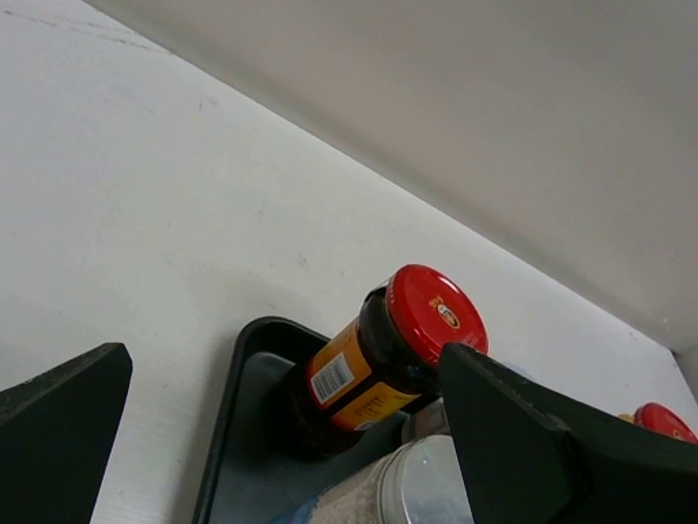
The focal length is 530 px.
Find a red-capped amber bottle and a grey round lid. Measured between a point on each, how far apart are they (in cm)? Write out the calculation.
Red-capped amber bottle: pixel (380, 364), depth: about 28.3 cm
Grey round lid: pixel (425, 513), depth: about 18.2 cm
Gap across the image: about 3.9 cm
Depth gap = 28.3 - 18.2 = 10.1 cm
Straight-line distance = sqrt(gap across the image^2 + depth gap^2) = sqrt(3.9^2 + 10.1^2) = 10.8 cm
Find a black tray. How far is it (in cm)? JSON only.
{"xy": [252, 485], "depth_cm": 31.9}
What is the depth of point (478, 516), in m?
0.119
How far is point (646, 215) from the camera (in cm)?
67.9
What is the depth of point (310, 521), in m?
0.221
